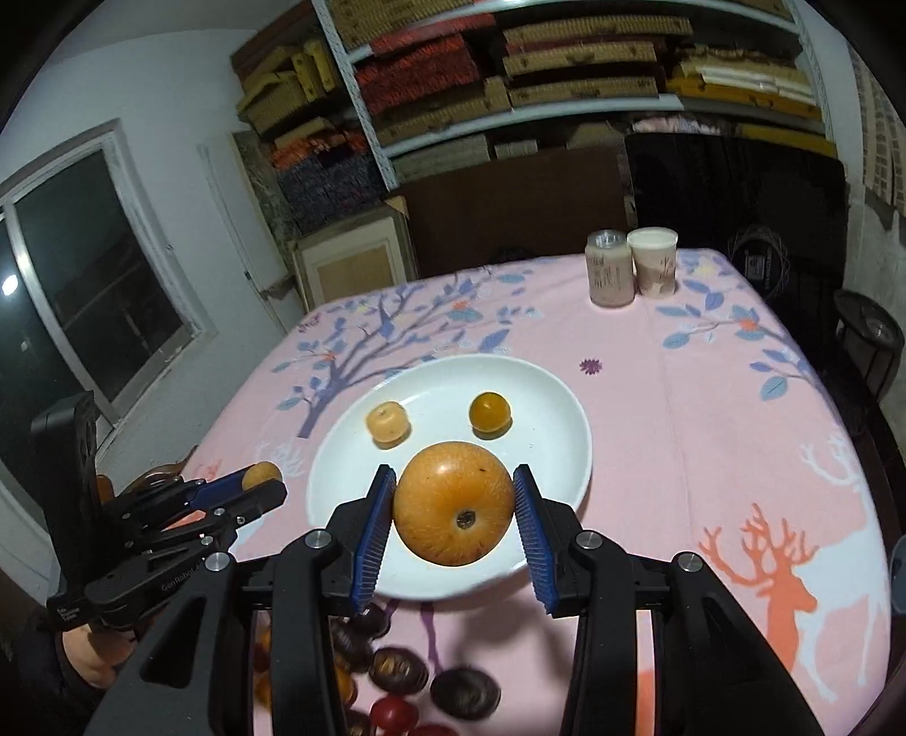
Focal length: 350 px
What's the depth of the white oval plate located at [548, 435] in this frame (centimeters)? 30.2 centimeters.
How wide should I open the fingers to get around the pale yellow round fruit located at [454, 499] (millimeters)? 40 millimeters.
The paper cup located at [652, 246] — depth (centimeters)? 37.0 centimeters.
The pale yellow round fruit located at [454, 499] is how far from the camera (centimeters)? 10.5 centimeters.
